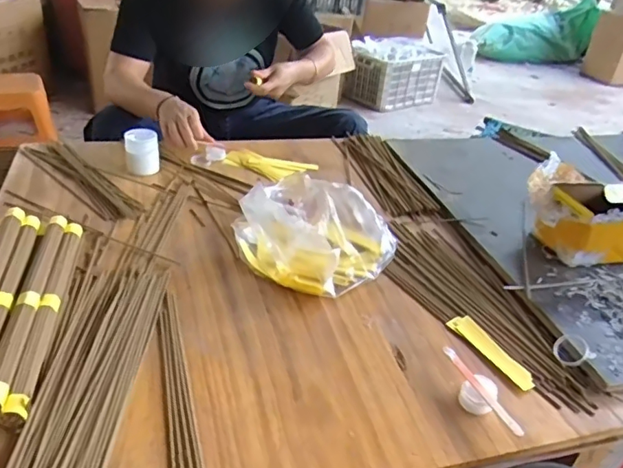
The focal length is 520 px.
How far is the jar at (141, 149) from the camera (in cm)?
91.7
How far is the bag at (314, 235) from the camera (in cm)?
74.0
